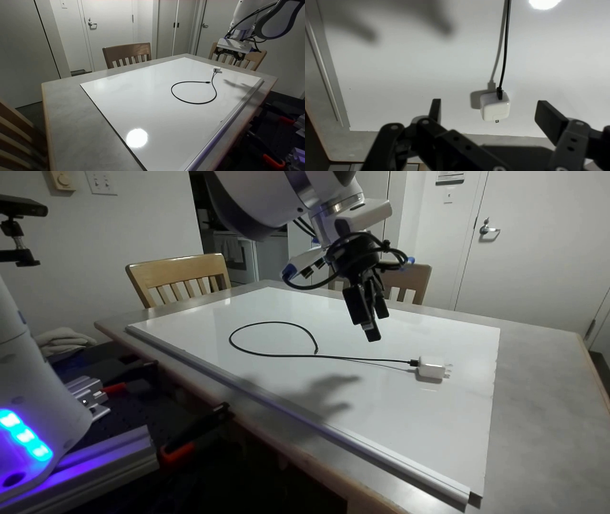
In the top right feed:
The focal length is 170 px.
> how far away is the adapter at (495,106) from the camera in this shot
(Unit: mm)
282
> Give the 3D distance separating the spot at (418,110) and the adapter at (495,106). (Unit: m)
0.135
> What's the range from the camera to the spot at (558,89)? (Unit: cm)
31.1
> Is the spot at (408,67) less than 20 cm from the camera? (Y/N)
N
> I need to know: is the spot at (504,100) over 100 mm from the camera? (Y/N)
Y
